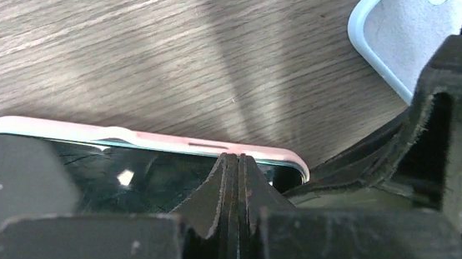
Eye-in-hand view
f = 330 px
Estimate the left/right move needed to align the gripper with the phone seen at (40, 166).
(A) right by 89 millimetres (B) left by 89 millimetres
B

How far is the light blue case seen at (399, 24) beyond where the jaws currently end, along the gripper axis?
(A) 223 millimetres (B) 48 millimetres (C) 104 millimetres
B

Find the left/right offset of the light blue case relative to the tips of the gripper.
(A) right by 76 millimetres (B) left by 76 millimetres
A

